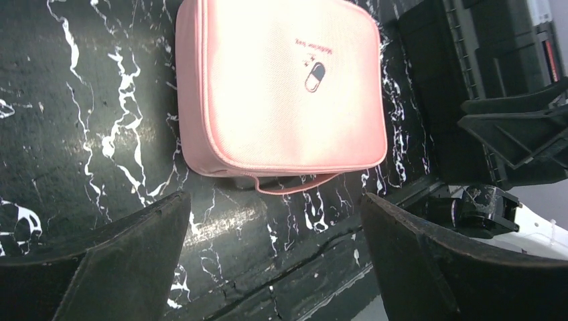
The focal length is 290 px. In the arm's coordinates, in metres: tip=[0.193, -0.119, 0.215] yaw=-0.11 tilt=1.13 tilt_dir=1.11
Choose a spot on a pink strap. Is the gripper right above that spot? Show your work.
Pink strap: at (304, 187)
Where the gripper would land: (166, 200)
Offset right in the image ≈ 0.179 m
Offset up in the image ≈ 0.019 m
Image right, in the arm's axes = (cos(yaw), sin(yaw)) = (cos(-0.11), sin(-0.11)) = (0.994, -0.110)
Image up, in the arm's axes = (-sin(yaw), cos(yaw)) = (0.110, 0.994)
Move = offset right × image right + offset up × image up = 0.179 × (0.994, -0.110) + 0.019 × (0.110, 0.994) = (0.180, -0.001) m
New position = tip + move = (0.193, -0.119) + (0.180, -0.001) = (0.373, -0.120) m
Distance to move = √(0.180² + (-0.001)²) = 0.180 m
Lined up (within 0.02 m)? 0.180 ≥ 0.02, so no
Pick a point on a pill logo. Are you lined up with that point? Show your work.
Pill logo: at (316, 75)
Where the gripper would land: (166, 200)
Offset right in the image ≈ 0.125 m
Offset up in the image ≈ 0.138 m
Image right, in the arm's axes = (cos(yaw), sin(yaw)) = (cos(-0.11), sin(-0.11)) = (0.994, -0.110)
Image up, in the arm's axes = (-sin(yaw), cos(yaw)) = (0.110, 0.994)
Move = offset right × image right + offset up × image up = 0.125 × (0.994, -0.110) + 0.138 × (0.110, 0.994) = (0.139, 0.123) m
New position = tip + move = (0.193, -0.119) + (0.139, 0.123) = (0.332, 0.004) m
Distance to move = √(0.139² + 0.123²) = 0.186 m
Lined up (within 0.02 m)? 0.186 ≥ 0.02, so no
